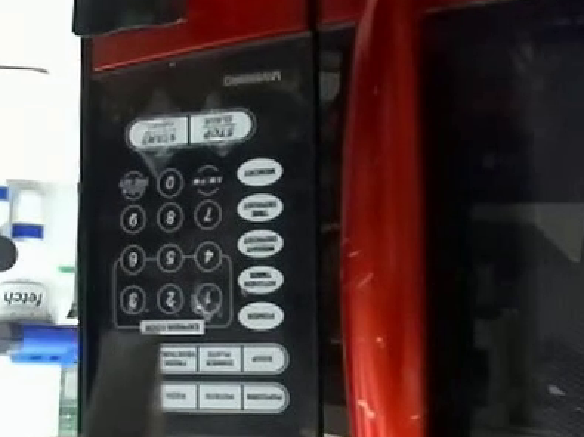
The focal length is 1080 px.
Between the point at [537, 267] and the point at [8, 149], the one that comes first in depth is the point at [537, 267].
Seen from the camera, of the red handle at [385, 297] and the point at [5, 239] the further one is the point at [5, 239].
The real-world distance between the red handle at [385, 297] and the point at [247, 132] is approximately 9 centimetres.
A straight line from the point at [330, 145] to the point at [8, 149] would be 72 centimetres long.
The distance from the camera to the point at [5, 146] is 102 centimetres.
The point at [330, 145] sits 38 centimetres from the camera.
